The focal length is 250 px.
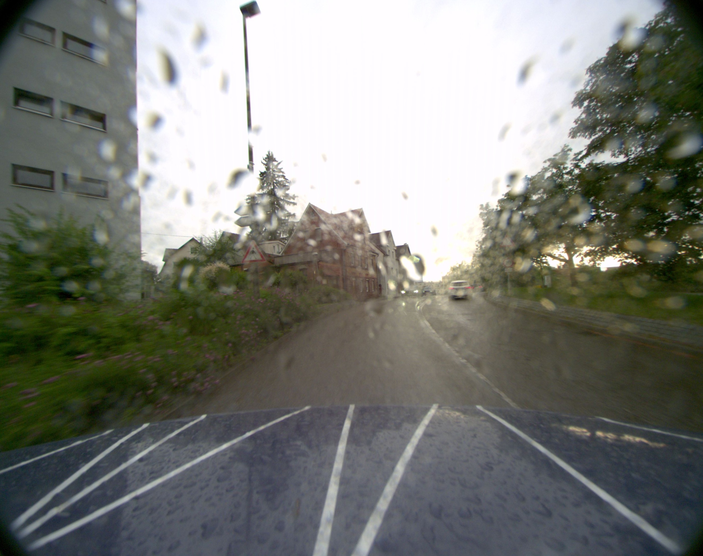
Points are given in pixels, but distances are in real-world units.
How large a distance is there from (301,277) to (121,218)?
10957 mm

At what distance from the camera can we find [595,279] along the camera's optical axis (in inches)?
955

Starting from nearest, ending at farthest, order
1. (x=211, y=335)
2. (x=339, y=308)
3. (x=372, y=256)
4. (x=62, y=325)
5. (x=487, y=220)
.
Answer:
(x=62, y=325)
(x=211, y=335)
(x=339, y=308)
(x=487, y=220)
(x=372, y=256)

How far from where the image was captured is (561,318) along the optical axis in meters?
8.17

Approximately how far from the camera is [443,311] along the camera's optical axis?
42.2 feet

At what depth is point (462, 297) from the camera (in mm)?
18250

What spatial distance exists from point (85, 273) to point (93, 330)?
2.35 metres

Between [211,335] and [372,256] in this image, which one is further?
[372,256]

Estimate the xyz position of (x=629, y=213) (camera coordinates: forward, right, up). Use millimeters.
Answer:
(10688, 11994, 2887)

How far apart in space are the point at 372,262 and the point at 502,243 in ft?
55.5

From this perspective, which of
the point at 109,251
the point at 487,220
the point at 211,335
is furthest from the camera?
the point at 487,220

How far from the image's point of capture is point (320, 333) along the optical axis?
810 centimetres

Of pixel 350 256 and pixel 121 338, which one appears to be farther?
pixel 350 256

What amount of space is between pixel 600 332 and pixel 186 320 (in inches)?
391

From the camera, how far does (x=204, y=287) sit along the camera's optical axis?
1283 cm

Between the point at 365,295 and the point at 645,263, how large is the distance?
2217cm

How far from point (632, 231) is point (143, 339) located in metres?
14.1

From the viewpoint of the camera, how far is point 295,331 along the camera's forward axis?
7.81 metres

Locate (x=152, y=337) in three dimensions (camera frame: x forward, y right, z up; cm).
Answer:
(401, -326, -92)

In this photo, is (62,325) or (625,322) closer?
(62,325)

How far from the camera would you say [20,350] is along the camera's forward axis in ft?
10.3

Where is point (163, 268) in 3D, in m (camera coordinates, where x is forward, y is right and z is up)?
(41.65, -31.90, 2.03)

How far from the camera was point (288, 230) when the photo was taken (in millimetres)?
42711
